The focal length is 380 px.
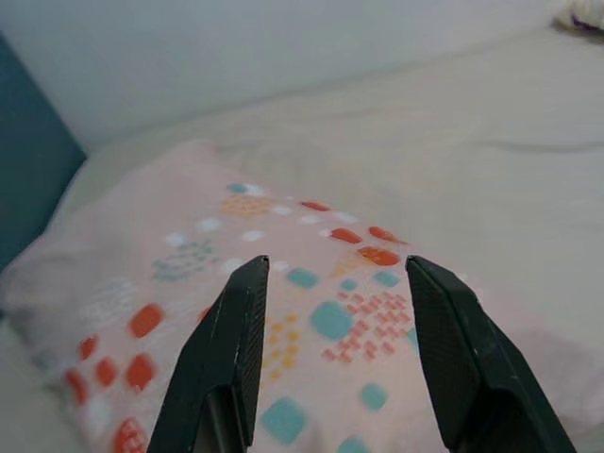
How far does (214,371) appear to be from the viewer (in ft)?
0.232

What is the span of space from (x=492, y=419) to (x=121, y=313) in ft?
1.105

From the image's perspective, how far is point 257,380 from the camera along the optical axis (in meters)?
0.094

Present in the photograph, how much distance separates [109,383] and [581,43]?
1.096m

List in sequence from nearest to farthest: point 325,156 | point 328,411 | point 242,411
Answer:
point 242,411 → point 328,411 → point 325,156

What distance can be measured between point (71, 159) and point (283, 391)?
0.907 meters

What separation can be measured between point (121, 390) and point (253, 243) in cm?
16.1

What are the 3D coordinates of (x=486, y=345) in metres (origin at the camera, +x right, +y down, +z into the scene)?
(0.035, 0.024, 0.073)

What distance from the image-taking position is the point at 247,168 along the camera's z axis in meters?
0.773

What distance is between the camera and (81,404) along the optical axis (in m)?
0.316

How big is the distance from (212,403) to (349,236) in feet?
1.015

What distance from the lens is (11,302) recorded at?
459 mm

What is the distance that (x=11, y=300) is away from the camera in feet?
1.513

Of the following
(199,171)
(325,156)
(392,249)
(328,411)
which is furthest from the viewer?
(325,156)

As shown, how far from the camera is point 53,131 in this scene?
0.892 metres

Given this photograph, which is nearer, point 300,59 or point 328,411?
point 328,411

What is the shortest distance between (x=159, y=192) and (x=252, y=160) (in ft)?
1.075

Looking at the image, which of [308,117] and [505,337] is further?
[308,117]

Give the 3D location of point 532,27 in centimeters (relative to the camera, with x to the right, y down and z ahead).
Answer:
(57.7, -48.7, 96.3)

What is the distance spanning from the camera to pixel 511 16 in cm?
93.7

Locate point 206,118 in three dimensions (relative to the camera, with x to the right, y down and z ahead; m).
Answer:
(-0.242, -0.256, 0.951)

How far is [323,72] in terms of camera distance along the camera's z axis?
954 millimetres

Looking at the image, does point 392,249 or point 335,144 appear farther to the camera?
point 335,144
